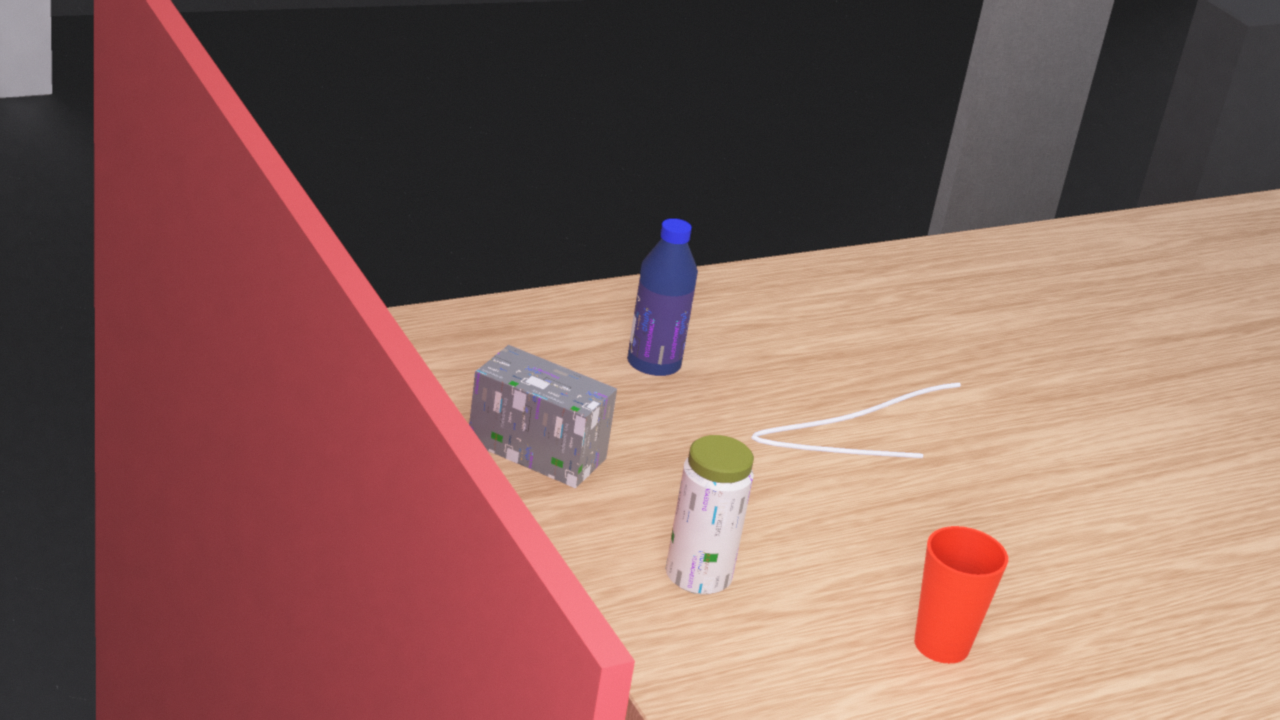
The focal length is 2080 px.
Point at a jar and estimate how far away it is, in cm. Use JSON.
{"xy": [710, 514], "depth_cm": 184.4}
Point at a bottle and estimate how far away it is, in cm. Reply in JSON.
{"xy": [664, 303], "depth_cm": 215.7}
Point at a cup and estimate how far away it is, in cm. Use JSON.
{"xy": [956, 591], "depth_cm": 181.0}
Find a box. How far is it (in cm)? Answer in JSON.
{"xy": [542, 415], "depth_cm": 199.2}
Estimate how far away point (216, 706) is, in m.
1.87
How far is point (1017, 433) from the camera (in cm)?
220.6
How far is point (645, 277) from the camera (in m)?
2.16
